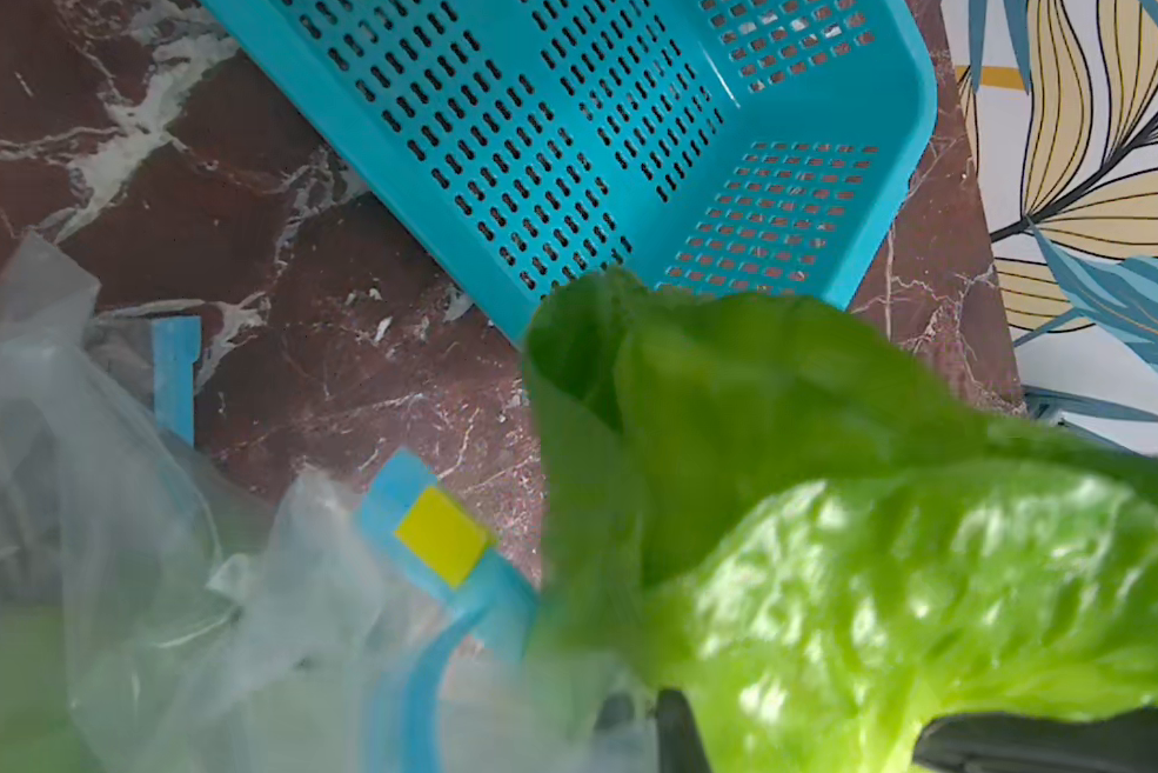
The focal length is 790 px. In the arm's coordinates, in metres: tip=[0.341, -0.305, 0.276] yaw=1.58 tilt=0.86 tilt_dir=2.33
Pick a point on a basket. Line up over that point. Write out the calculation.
Basket: pixel (624, 73)
Spot straight below the gripper: (195, 465)
Gap right in the image ≈ 0.194 m
Gap up in the image ≈ 0.173 m
Image right, in the arm's axes = (cos(yaw), sin(yaw)) = (cos(1.58), sin(1.58)) = (-0.009, 1.000)
Image up, in the arm's axes = (-sin(yaw), cos(yaw)) = (-1.000, -0.009)
Move = gap right · image right + gap up · image up = 0.194 · (-0.009, 1.000) + 0.173 · (-1.000, -0.009) = (-0.175, 0.192) m
New position = tip + move = (0.341, -0.305) + (-0.175, 0.192) = (0.166, -0.113) m
Length of the move = √((-0.175)² + 0.192²) = 0.260 m
Lined up already (within 0.02 m)? 0.260 ≥ 0.02, so no
